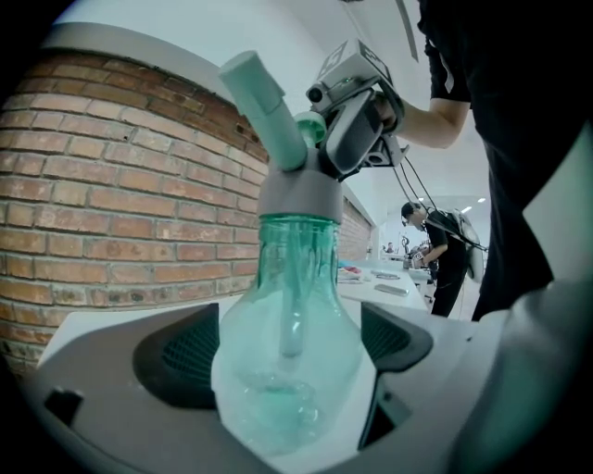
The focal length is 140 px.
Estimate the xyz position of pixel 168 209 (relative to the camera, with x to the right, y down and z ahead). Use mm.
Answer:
(-332, -72, 288)

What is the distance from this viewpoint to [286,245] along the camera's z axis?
7.6 centimetres

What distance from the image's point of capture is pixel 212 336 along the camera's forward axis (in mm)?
64

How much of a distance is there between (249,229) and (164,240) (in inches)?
11.08

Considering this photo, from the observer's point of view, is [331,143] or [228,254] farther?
[228,254]

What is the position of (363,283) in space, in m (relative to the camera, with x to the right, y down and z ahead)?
(0.363, 0.247, 0.674)

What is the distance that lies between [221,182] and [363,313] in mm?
493

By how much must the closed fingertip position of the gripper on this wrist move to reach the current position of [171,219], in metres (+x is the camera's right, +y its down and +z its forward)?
(-0.333, -0.099, 0.188)

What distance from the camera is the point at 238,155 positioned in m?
0.448

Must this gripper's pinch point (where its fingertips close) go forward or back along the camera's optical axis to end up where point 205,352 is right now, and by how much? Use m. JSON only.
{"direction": "back", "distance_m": 0.055}

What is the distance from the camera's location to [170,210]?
29.3 centimetres

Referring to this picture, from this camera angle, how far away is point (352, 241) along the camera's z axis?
1.690m

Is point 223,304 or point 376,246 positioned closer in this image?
point 223,304

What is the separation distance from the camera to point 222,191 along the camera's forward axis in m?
0.415

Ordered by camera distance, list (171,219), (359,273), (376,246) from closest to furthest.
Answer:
(171,219)
(359,273)
(376,246)

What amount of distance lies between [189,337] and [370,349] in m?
0.098

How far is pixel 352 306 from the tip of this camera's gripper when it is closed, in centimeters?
41.5

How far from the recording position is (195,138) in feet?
1.052

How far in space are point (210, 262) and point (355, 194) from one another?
124.3cm

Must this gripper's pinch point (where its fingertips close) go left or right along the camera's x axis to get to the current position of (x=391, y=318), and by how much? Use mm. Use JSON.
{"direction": "right", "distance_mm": 40}

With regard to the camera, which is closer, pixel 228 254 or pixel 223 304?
pixel 223 304

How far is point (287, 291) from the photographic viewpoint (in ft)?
0.239

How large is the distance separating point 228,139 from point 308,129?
469 mm

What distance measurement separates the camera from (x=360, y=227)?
2.022 metres

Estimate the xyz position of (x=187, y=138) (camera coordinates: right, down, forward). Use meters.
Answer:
(-0.319, -0.294, 0.301)

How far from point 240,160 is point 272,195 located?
0.486 meters

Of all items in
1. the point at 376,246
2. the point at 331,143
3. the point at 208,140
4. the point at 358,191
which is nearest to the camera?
the point at 331,143
